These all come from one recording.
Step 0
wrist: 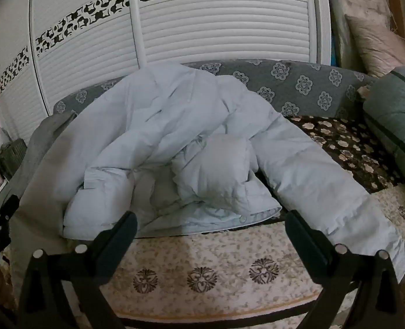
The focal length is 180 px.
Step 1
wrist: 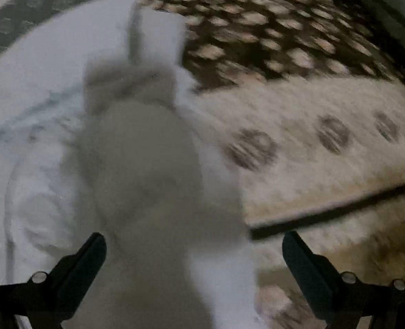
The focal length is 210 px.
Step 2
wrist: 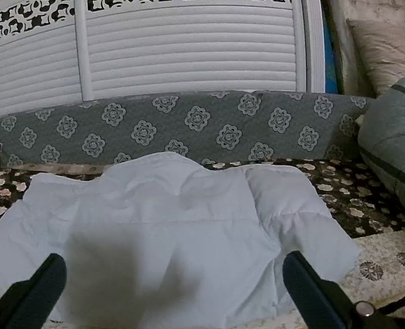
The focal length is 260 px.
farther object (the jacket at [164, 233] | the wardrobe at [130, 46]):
The wardrobe.
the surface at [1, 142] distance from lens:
79.1 centimetres.
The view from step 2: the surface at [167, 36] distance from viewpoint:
94.8 centimetres.
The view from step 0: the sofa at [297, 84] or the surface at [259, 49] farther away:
The surface at [259, 49].
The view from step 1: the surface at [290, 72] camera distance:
24.9 centimetres.
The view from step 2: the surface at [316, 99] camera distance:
79.5 centimetres.
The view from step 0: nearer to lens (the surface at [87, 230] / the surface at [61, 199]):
The surface at [87, 230].
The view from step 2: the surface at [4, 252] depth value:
26.6 centimetres.
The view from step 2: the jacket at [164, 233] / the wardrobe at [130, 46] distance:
90.0 centimetres.
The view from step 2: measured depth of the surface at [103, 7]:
88.2 centimetres.
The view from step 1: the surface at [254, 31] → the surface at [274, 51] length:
6.8 centimetres.
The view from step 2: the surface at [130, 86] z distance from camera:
99.9 centimetres.
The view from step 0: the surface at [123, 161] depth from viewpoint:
28.8 centimetres.
